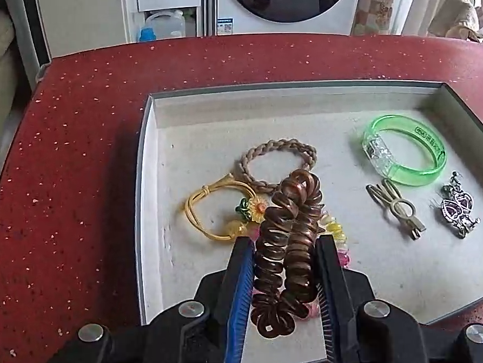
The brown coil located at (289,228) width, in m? About 0.019m across.
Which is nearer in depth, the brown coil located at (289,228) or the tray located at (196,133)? The brown coil, by the look of it.
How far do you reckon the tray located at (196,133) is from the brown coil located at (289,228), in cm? Around 17.4cm, point to point.
